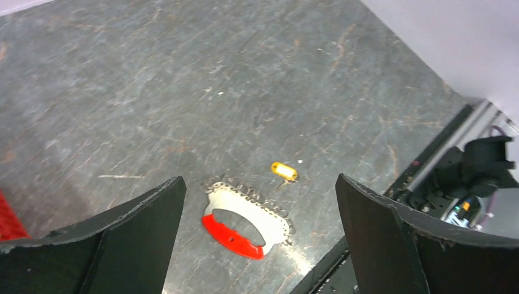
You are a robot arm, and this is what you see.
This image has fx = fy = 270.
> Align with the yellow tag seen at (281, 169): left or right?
right
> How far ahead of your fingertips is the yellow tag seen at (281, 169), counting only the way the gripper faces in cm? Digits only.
19.7
